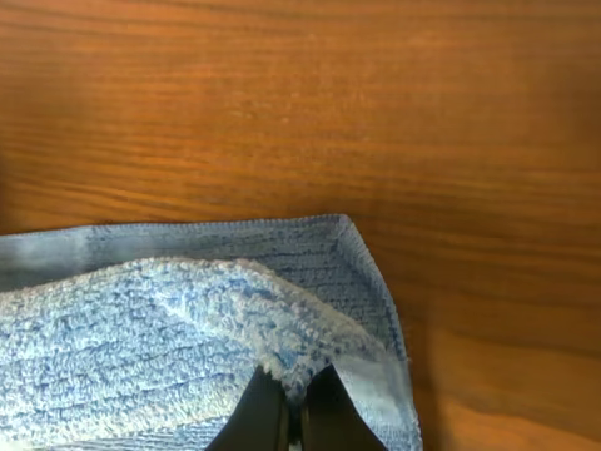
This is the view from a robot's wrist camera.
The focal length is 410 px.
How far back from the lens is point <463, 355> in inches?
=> 6.2 inches
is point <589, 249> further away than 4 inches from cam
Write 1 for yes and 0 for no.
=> 1
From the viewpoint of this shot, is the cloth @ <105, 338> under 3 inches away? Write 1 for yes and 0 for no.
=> 0
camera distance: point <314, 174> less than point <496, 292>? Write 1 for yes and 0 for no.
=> 0
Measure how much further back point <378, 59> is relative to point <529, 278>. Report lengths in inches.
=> 1.6 inches
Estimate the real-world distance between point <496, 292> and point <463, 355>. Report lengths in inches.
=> 1.1 inches
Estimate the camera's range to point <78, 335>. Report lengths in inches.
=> 6.5 inches
